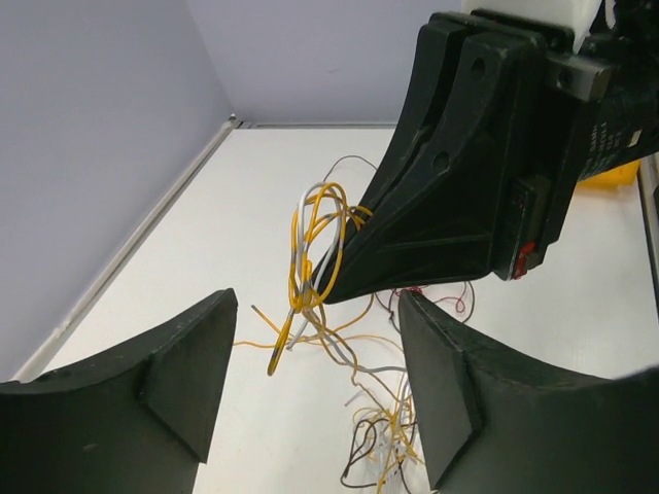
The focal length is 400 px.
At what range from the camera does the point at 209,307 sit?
0.402 feet

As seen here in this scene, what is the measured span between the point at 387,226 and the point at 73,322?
60.2 centimetres

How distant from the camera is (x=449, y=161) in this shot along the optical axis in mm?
149

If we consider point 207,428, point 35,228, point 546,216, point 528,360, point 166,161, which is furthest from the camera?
point 166,161

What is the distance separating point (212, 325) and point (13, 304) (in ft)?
1.884

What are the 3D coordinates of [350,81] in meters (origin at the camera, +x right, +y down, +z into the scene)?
(0.034, -0.321, 0.753)

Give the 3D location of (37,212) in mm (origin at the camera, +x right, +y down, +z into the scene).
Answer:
(-407, -55, 550)

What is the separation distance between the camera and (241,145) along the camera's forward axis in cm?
80.1

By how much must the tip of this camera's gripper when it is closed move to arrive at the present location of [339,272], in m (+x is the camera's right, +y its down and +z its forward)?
(0.009, -0.008, 0.027)

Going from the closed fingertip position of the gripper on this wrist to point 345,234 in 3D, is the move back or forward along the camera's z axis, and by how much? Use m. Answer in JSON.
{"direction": "forward", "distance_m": 0.028}

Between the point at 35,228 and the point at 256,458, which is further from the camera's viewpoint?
the point at 35,228

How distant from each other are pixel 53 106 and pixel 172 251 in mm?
255

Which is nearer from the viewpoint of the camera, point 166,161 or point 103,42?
point 103,42

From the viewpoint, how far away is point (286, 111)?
85.7 cm

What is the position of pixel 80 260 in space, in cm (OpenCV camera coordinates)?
(-39.0, 1.3, 61.8)

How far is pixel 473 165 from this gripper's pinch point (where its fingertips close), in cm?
7.7

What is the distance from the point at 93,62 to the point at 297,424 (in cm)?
59.1

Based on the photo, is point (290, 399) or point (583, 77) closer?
point (583, 77)

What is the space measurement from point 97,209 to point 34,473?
0.674 meters

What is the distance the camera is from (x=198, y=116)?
2.665 ft

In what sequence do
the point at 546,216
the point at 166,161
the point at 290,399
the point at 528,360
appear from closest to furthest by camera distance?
the point at 528,360 → the point at 546,216 → the point at 290,399 → the point at 166,161

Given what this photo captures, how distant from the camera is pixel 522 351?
41.1cm

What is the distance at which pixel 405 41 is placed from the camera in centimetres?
66.6

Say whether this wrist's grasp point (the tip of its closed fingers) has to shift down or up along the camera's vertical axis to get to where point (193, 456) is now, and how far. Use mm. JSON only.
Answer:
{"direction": "down", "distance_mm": 37}

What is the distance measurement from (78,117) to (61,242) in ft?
0.607

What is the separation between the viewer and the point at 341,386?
42.9 centimetres

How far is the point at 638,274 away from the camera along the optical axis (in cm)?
43.6
